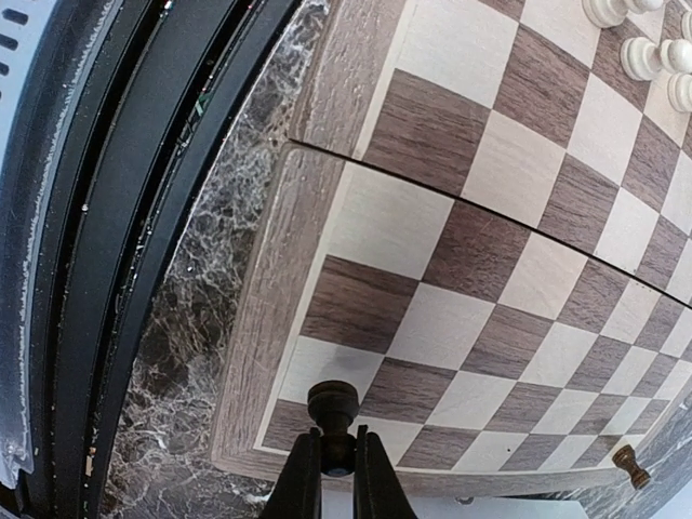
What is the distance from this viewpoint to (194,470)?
18.0cm

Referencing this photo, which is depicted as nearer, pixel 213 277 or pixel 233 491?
pixel 213 277

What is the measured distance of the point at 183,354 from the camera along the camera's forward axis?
0.148m

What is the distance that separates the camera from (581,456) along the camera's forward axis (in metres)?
0.167

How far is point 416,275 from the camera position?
0.369ft

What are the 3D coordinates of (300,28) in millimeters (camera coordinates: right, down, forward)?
(-12, -75, 104)

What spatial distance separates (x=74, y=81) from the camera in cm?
10.1

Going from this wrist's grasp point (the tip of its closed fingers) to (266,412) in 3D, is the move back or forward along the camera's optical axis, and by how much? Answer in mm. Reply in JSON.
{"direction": "forward", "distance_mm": 37}

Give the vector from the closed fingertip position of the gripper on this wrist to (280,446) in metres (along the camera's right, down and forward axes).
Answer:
(-0.023, 0.025, 0.045)

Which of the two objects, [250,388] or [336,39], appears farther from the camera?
[250,388]

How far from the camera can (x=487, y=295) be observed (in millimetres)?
117

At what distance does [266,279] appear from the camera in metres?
0.110

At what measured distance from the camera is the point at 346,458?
0.082 meters

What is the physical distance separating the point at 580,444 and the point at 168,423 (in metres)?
0.226

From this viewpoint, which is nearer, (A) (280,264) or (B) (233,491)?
(A) (280,264)

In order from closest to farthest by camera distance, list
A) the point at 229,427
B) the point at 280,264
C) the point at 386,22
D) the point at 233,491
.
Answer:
the point at 386,22
the point at 280,264
the point at 229,427
the point at 233,491

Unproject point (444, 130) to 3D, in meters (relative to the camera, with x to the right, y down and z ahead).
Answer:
(0.030, -0.036, 0.096)

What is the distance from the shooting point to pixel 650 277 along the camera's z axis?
12.1cm

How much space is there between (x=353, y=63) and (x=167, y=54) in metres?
0.067

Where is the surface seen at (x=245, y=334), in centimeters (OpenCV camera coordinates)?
(-2.9, 2.4, 11.7)

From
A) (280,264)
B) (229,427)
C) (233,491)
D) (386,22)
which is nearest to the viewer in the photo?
(386,22)

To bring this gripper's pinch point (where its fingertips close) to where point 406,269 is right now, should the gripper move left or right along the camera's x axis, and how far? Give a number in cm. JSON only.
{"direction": "right", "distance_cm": 2.1}

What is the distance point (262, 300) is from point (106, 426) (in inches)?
5.62

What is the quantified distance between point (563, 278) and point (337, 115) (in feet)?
0.317

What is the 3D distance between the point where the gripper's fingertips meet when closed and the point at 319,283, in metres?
0.049

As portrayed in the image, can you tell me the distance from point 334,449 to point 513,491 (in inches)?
6.41

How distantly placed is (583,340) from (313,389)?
113 millimetres
